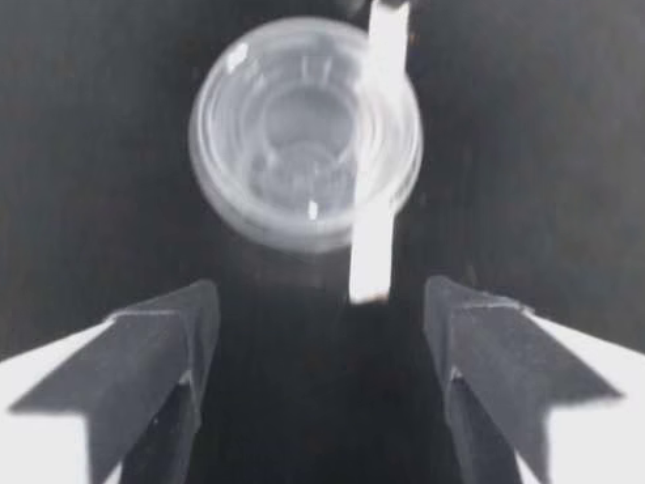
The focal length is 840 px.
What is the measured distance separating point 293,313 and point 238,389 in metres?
0.020

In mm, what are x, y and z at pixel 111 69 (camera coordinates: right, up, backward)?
(-49, 40, -197)

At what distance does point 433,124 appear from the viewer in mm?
197

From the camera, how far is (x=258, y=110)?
19.0 cm

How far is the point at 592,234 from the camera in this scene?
0.629 feet

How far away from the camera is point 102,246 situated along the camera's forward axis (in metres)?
0.186

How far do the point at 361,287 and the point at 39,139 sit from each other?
0.265 feet

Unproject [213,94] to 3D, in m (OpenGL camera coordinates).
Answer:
(-0.024, 0.033, -0.188)

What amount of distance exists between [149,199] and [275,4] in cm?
5.7

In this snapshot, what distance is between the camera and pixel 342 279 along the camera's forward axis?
7.33 inches

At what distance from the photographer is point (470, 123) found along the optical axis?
7.77 inches

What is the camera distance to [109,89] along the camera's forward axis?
7.69 inches

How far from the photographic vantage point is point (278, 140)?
19.0cm

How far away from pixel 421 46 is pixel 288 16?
3.3 cm

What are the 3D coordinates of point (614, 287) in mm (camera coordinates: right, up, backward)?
(66, -10, -189)

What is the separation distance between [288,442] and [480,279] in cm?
5.6

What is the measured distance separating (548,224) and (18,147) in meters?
0.122

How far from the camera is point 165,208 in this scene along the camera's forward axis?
7.43 inches
